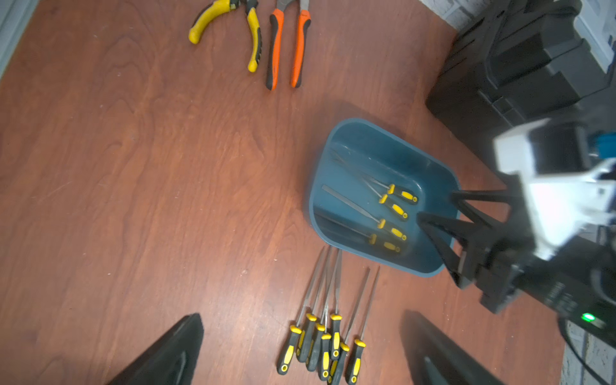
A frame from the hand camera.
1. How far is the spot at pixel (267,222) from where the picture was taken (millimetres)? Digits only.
318
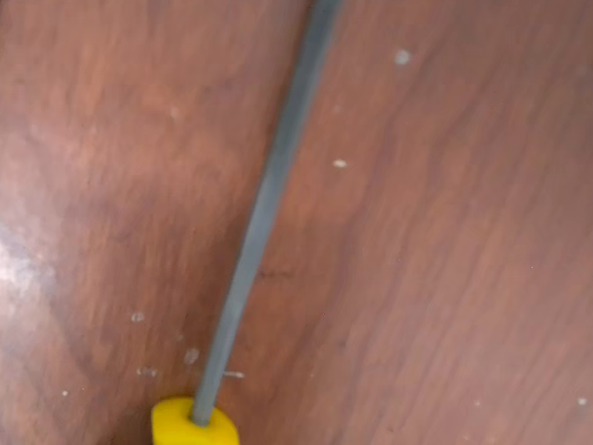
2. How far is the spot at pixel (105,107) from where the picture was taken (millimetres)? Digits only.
66
